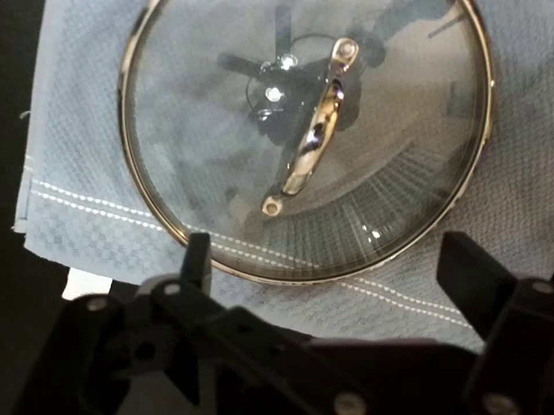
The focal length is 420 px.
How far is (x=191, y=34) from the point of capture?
11.08 inches

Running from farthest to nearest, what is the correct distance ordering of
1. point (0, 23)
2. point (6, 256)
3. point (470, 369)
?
1. point (6, 256)
2. point (0, 23)
3. point (470, 369)

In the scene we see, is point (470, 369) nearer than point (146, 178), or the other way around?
point (470, 369)

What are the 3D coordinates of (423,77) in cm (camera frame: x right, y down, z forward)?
(9.8, -8.7, 29.3)

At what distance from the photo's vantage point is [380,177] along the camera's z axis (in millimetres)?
317

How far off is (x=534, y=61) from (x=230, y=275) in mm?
262

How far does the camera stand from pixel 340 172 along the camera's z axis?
1.036 feet

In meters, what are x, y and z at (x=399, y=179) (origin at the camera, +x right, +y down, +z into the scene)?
(0.089, -0.020, 0.317)

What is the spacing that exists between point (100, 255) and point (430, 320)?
0.912ft

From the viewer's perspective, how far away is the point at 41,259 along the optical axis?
337mm

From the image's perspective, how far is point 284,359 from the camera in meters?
0.083

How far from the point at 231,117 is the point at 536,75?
205 mm

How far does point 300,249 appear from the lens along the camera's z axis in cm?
33.8

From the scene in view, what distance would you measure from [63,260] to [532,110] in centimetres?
36.3

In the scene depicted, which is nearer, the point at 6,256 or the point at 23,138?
the point at 23,138

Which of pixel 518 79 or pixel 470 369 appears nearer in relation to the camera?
pixel 470 369

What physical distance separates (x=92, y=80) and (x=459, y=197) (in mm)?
274

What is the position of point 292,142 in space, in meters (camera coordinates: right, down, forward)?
(0.011, -0.047, 0.307)

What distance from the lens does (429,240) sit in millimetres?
333

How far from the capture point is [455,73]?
0.291 meters

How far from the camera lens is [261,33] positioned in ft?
0.926

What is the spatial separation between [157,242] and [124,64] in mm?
134

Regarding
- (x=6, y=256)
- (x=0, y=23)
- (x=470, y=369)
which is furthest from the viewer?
(x=6, y=256)
